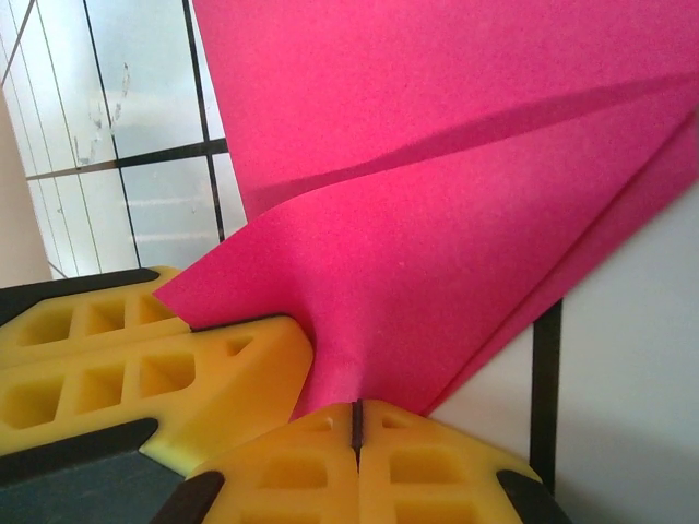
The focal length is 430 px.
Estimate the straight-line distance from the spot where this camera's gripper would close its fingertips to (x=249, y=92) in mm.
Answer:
79

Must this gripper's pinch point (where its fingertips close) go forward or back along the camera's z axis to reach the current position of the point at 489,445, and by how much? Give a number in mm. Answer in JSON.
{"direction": "back", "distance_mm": 23}

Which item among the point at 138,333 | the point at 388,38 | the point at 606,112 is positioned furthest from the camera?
the point at 138,333

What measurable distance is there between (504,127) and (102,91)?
0.649ft

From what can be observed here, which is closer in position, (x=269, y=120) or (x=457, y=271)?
(x=457, y=271)

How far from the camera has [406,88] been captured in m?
0.067

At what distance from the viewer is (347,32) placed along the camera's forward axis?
7.3 cm

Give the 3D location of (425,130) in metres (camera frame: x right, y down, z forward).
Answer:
(0.012, -0.021, 0.066)

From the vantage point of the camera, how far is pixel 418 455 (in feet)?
0.231

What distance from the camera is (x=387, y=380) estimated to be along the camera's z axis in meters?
0.086

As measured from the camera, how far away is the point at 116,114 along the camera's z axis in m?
0.184

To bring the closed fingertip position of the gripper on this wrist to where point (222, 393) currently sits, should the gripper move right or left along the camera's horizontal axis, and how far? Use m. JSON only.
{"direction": "left", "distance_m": 0.026}

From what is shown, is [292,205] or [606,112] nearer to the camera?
[606,112]

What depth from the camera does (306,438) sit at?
7.4cm

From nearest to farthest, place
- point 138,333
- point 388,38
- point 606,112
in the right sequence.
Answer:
1. point 606,112
2. point 388,38
3. point 138,333

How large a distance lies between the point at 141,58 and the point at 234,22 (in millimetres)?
72

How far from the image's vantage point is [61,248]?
1.354ft

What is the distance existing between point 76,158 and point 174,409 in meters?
0.251

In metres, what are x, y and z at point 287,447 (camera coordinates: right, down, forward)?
(-0.010, 0.030, 0.071)

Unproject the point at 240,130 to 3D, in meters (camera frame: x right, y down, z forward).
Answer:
(-0.026, -0.033, 0.105)

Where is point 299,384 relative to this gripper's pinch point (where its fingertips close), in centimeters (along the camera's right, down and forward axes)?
(-1.3, -0.7, 0.5)

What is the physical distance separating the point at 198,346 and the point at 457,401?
52 millimetres

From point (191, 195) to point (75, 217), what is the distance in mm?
228

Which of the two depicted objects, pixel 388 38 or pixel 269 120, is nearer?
pixel 388 38

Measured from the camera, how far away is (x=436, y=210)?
66mm

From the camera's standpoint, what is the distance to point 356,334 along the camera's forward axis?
0.288 ft
